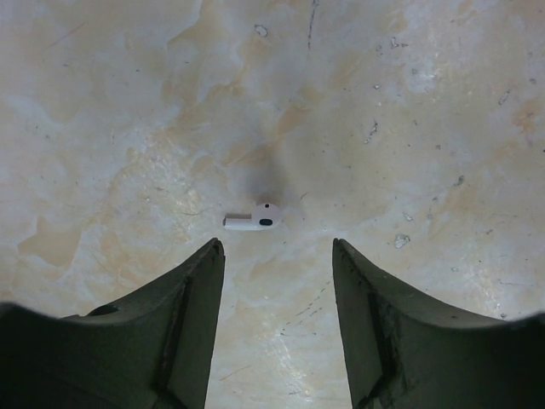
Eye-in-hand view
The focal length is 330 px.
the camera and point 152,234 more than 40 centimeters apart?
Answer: No.
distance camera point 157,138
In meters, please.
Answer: It's 0.165 meters away.
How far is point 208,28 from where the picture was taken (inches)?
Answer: Close to 5.7 inches.
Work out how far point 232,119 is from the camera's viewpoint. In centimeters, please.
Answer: Around 16.0 centimeters.
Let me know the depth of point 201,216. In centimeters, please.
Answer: 18.2 centimeters from the camera.
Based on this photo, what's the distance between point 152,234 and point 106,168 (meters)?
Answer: I get 0.043 meters.
